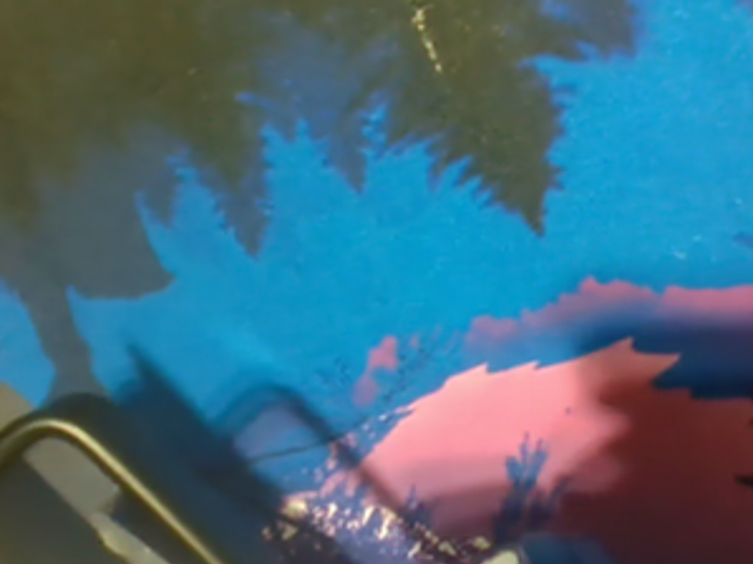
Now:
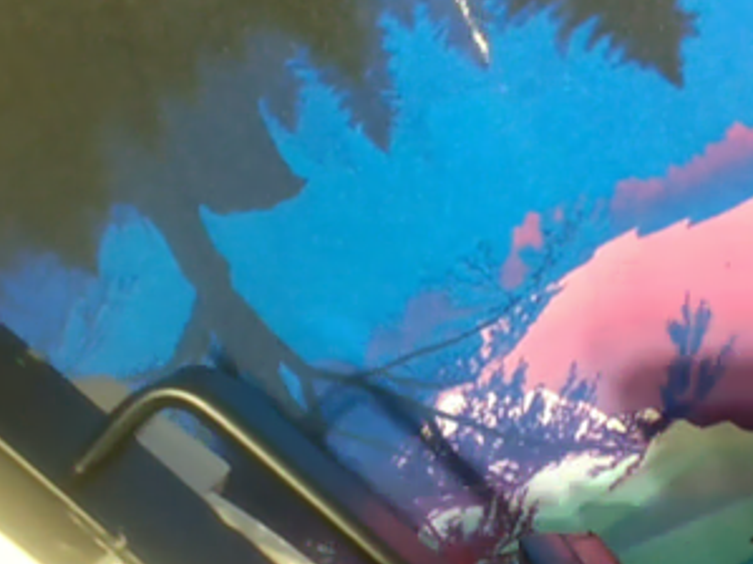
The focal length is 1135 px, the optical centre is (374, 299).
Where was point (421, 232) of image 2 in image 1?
[281, 341]
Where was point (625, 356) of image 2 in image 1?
[463, 485]
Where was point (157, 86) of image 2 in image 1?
[37, 165]
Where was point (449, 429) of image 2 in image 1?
[288, 533]
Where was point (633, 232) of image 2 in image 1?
[483, 368]
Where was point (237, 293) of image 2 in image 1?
[96, 376]
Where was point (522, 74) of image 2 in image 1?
[393, 202]
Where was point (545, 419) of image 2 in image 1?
[381, 534]
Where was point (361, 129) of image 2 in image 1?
[233, 233]
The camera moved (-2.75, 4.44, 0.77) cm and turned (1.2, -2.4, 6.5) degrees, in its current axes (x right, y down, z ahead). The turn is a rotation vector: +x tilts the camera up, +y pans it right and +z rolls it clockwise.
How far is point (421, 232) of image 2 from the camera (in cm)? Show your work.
Same point in image 1: (281, 341)
Lens distortion: small
Without the rotation = (281, 341) rotated by (-1.2, 2.4, -6.5) degrees = (335, 372)
Disparity in y = 372 - 232 = 140 px
Pixels from centre = 372 - 299 = 73 px
Depth = (focal length * move down - pixels from centre * move ahead) / disparity = (1135 * 4.44 - 73 * 0.77) / 140 = (5039.4 - 56.21) / 140 = 4983.19 / 140 = 35.6 cm
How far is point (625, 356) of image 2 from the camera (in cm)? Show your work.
Same point in image 1: (463, 485)
Lens distortion: small
Without the rotation = (463, 485) rotated by (-1.2, 2.4, -6.5) degrees = (533, 496)
Disparity in y = 496 - 356 = 140 px
Pixels from centre = 496 - 299 = 197 px
Depth = (focal length * move down - pixels from centre * move ahead) / disparity = (1135 * 4.44 - 197 * 0.77) / 140 = (5039.4 - 151.69) / 140 = 4887.71 / 140 = 34.9 cm
